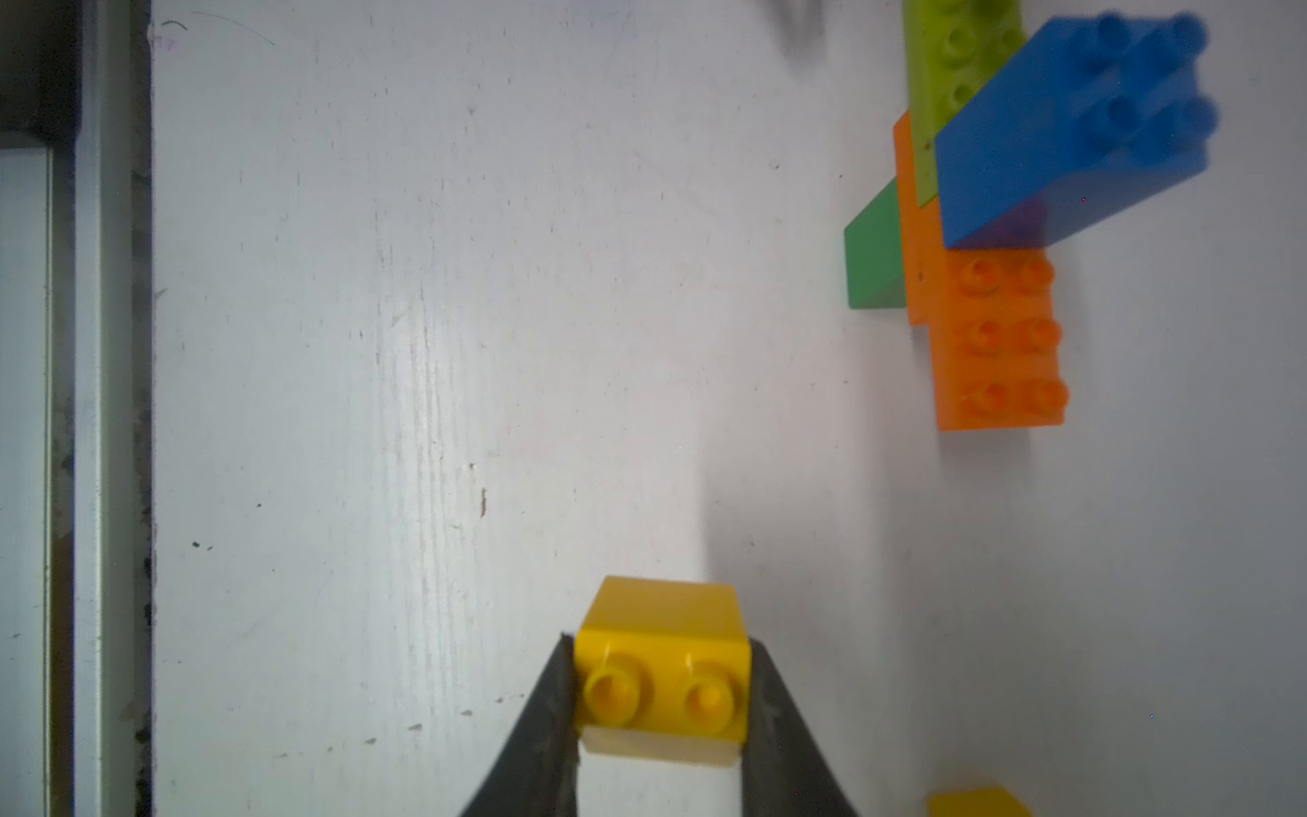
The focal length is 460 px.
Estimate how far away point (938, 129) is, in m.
0.133
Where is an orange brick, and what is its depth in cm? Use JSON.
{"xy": [977, 293], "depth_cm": 13.0}
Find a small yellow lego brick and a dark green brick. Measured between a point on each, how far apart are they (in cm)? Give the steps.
Small yellow lego brick: at (660, 653), depth ≈ 8.2 cm
Dark green brick: at (873, 239), depth ≈ 17.2 cm
Difference across the image ≈ 12.8 cm
Depth difference = 17.2 - 8.2 = 9.0 cm
Total distance = √(difference across the image² + depth difference²) = √(12.8² + 9.0²) = 15.6 cm
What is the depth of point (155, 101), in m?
0.178
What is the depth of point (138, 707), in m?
0.160
